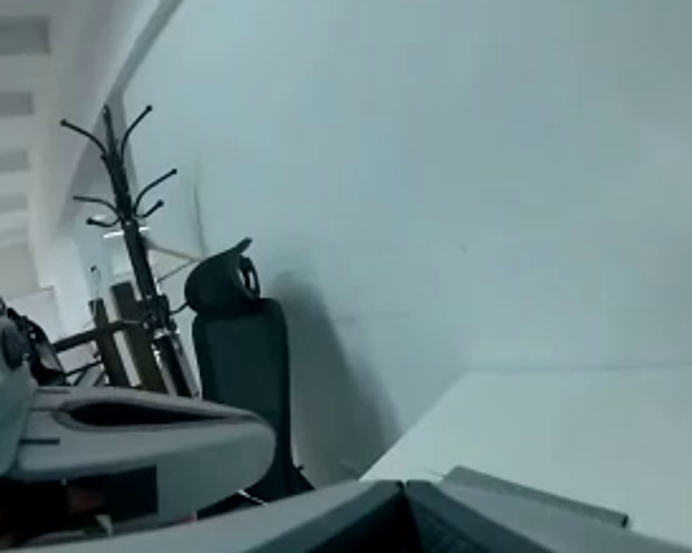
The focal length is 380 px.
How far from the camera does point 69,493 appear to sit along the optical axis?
9.8cm

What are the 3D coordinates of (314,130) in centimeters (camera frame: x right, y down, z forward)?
(-8.6, -37.6, 95.4)

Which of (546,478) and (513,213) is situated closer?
(546,478)

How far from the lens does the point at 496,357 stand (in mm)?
734

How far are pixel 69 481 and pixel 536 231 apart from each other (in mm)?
690

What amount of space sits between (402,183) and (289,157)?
392 millimetres

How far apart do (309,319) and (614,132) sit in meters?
0.91

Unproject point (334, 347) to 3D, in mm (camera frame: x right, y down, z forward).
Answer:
(-35, 203, 1091)

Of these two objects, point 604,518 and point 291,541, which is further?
point 604,518

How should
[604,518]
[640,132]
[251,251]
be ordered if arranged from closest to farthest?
[604,518], [640,132], [251,251]

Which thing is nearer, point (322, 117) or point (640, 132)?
point (640, 132)

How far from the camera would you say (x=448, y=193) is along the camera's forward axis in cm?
73.3

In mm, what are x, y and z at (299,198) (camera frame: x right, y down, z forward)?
(-131, -216, 1049)

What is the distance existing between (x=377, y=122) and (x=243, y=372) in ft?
2.26

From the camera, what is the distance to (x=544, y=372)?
25.92 inches

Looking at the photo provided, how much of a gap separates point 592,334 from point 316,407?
902mm

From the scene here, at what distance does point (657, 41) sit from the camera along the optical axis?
411 mm

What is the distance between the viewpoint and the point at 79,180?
2.89 meters

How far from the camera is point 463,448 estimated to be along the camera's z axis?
513 millimetres

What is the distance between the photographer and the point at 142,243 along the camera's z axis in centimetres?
127.7

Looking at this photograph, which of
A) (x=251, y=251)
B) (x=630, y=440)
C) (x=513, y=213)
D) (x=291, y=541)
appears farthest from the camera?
(x=251, y=251)

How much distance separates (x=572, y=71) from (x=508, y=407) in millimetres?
576

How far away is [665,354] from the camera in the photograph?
498 mm
